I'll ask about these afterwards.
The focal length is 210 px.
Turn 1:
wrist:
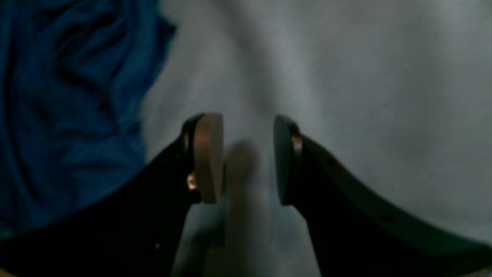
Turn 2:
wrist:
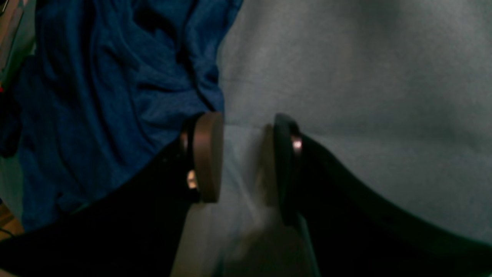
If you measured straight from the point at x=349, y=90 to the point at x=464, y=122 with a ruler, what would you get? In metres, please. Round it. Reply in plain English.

0.05m

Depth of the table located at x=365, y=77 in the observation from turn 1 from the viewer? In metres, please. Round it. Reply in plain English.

Estimated at 0.14m.

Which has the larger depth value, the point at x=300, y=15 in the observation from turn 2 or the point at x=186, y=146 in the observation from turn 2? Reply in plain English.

The point at x=300, y=15 in the observation from turn 2, by depth.

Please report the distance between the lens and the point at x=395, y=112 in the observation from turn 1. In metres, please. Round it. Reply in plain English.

Estimated at 0.14m.

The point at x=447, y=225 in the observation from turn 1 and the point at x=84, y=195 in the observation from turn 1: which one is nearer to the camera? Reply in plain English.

I'd say the point at x=447, y=225 in the observation from turn 1.

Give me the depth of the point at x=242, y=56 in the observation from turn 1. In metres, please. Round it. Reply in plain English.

Approximately 0.16m.

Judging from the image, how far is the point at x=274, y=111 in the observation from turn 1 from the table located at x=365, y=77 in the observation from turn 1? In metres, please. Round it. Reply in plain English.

It comes to 0.07m.

